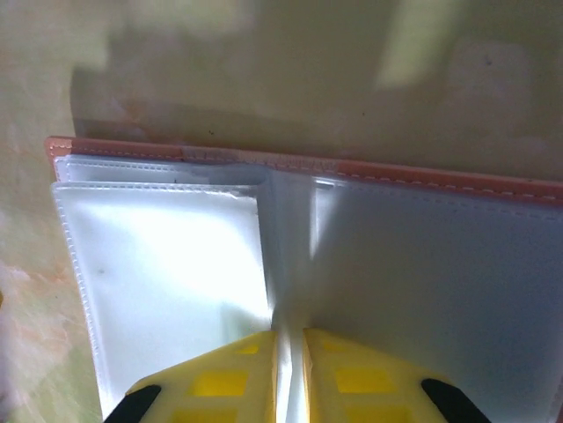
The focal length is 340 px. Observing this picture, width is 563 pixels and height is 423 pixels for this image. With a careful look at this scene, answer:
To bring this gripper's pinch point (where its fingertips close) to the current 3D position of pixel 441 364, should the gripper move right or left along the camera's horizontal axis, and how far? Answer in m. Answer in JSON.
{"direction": "right", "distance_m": 0.035}

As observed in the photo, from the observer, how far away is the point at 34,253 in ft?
0.523

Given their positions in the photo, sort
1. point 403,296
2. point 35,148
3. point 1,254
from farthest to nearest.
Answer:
point 1,254
point 35,148
point 403,296

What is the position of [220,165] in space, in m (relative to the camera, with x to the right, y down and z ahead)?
(-0.016, -0.012, 0.087)

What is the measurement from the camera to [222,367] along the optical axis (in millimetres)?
71

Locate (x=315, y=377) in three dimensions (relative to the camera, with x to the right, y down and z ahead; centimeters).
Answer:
(0.6, 3.2, 6.7)

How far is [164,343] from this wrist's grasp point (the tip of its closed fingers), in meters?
0.047

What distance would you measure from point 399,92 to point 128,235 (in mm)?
82

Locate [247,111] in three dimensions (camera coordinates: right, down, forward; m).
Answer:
(-0.009, -0.024, 0.083)

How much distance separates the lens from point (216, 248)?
0.090m

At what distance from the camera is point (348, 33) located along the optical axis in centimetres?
6.7

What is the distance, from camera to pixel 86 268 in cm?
11.4

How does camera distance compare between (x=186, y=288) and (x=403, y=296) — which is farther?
(x=186, y=288)

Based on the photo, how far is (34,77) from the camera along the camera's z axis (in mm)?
118

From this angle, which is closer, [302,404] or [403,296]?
[403,296]

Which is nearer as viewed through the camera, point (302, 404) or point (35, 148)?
point (302, 404)

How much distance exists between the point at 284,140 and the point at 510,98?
4.5cm

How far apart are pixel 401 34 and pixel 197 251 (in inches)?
2.73

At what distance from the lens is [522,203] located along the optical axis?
62 millimetres

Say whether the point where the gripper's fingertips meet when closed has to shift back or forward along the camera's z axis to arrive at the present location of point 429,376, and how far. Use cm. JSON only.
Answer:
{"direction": "back", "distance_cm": 2.8}

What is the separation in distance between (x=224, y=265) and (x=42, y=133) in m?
0.093

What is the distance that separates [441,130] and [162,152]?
0.075m

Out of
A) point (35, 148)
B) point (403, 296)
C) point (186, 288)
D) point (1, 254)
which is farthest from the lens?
point (1, 254)

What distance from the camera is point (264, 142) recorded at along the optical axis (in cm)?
8.4

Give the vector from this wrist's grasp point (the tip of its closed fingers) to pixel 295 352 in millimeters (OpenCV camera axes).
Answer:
(1, 4, 6)

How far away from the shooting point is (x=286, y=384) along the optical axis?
10.2 centimetres

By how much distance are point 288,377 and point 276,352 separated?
0.018m
